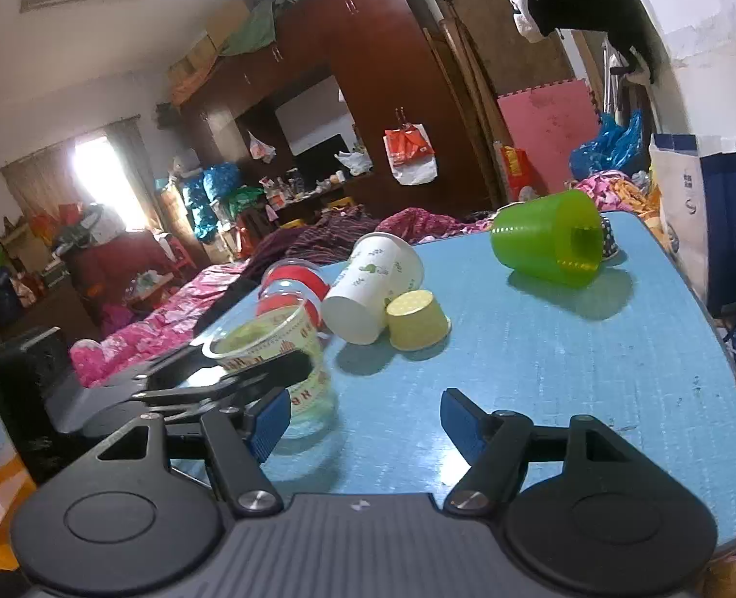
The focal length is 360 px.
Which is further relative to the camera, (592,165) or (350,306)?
(592,165)

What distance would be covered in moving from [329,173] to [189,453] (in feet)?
10.54

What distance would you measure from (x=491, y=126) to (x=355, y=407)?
263.2 centimetres

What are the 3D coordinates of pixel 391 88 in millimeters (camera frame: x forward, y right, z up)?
(2216, 167, 1466)

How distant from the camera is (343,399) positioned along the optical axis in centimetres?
23.8

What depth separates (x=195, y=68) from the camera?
2.82 meters

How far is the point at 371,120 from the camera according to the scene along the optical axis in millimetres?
2413

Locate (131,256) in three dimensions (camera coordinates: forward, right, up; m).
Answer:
(2.779, -2.163, 0.408)

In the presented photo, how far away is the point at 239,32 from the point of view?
7.823ft

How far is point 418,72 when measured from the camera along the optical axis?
2.07m

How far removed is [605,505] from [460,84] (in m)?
2.70

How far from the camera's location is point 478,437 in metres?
0.09

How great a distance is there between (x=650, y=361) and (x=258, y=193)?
3.39 metres

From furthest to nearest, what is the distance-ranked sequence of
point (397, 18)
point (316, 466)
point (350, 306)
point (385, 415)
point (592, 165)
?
1. point (397, 18)
2. point (592, 165)
3. point (350, 306)
4. point (385, 415)
5. point (316, 466)

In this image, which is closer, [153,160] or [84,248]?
[84,248]

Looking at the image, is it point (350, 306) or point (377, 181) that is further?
point (377, 181)

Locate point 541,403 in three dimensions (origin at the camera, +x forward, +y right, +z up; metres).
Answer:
(0.167, 0.090, -0.054)

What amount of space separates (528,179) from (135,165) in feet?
12.50

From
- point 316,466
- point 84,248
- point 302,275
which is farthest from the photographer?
point 84,248

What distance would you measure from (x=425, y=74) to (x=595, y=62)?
1297mm

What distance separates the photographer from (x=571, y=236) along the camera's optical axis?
0.25 m

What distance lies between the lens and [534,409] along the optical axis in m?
0.17

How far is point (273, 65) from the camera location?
248.2cm
